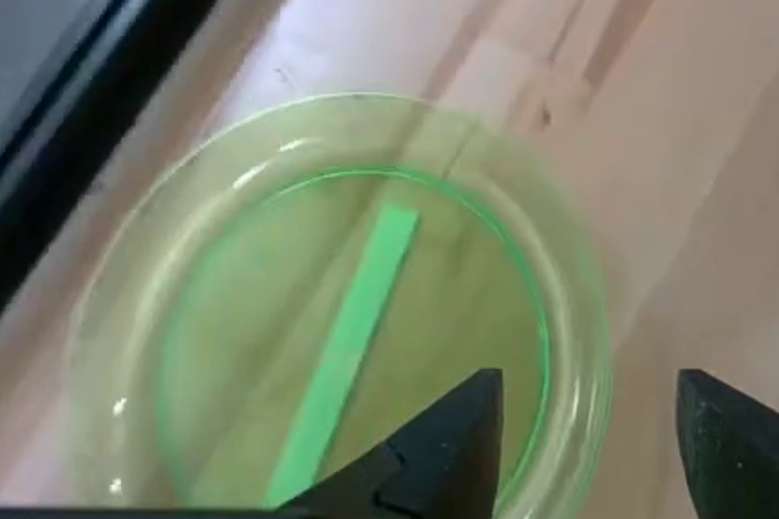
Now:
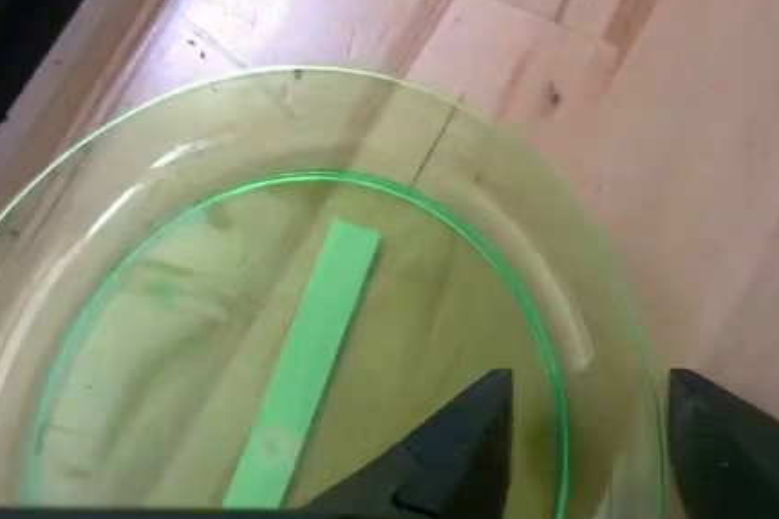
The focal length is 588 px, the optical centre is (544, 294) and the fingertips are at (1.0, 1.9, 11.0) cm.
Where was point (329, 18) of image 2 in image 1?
[382, 56]
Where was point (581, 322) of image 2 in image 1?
[561, 280]
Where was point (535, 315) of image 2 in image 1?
[530, 273]
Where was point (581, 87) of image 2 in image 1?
[565, 112]
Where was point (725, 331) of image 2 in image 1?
[658, 289]
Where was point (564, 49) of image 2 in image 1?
[554, 84]
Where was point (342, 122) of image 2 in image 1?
[390, 132]
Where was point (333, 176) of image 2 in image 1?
[384, 171]
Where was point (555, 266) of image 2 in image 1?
[544, 239]
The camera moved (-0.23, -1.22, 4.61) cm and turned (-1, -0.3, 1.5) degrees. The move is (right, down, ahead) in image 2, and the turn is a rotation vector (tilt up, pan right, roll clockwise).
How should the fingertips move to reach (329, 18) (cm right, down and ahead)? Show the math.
Same point in image 1: (382, 56)
Lens distortion: small
Corrected for the turn = (382, 56) rotated by (1, 0.3, -1.5) degrees = (378, 49)
Shift in x = 378 − 329 = 49 px
Pixels from centre = 378 − 544 = -166 px
Depth = (focal length × move right − pixels from centre × move ahead) / shift = (588 × (-0.23) − (-166) × 4.61) / 49 = (-135.24 − (-765.26)) / 49 = 630.02 / 49 = 12.9 cm
Right of the camera = (x − centre x) × depth / focal length = (329 − 544) × 12.9 / 588 = -4.7 cm
Down from the camera = (y − centre y) × depth / focal length = (18 − 294) × 12.9 / 588 = -6.1 cm
From the fingertips = (right, down, depth) − fingertips = (-4.7, -6.1, 12.9) − (1.0, 1.9, 11.0) = (-5.7, -8.0, 1.9) cm
Between the fingers? no
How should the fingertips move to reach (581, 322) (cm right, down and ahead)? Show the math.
Same point in image 1: (561, 280)
Lens distortion: small
Corrected for the turn = (561, 280) rotated by (1, 0.3, -1.5) degrees = (564, 269)
Shift in y = 269 − 322 = -53 px
Pixels from centre = 269 − 294 = -25 px
Depth = (focal length × move down − pixels from centre × move ahead) / shift = (588 × (-1.22) − (-25) × 4.61) / (-53) = (-717.36 − (-115.25)) / (-53) = -602.11 / (-53) = 11.4 cm
Right of the camera = (x − centre x) × depth / focal length = (581 − 544) × 11.4 / 588 = 0.7 cm
Down from the camera = (y − centre y) × depth / focal length = (322 − 294) × 11.4 / 588 = 0.5 cm
From the fingertips = (right, down, depth) − fingertips = (0.7, 0.5, 11.4) − (1.0, 1.9, 11.0) = (-0.3, -1.4, 0.4) cm
Between the fingers? maybe
